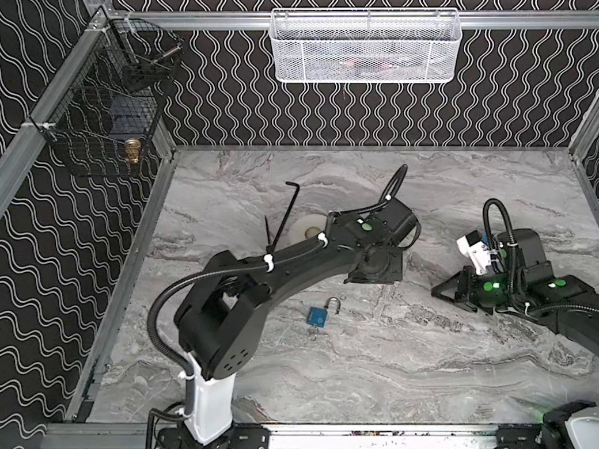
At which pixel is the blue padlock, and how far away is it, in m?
(316, 316), 0.909 m
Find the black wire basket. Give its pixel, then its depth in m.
(110, 114), 0.925 m
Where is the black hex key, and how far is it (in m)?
(291, 204), 1.098 m
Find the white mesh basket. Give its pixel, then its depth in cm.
(402, 50), 95.8 cm
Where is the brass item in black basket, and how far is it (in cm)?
(131, 144), 82.4 cm
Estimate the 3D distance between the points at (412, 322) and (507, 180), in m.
0.491
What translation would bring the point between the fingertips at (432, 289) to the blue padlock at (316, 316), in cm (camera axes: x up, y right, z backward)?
-7.3, -23.1, -7.7
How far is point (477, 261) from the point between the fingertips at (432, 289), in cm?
10.9
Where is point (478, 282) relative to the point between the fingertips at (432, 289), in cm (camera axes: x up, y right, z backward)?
3.1, 6.2, 8.7
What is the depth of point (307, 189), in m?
1.131
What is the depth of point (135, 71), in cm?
94.4
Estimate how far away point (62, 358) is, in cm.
82.2
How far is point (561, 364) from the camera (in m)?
0.856
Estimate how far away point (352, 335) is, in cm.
89.3
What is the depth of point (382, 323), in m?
0.910
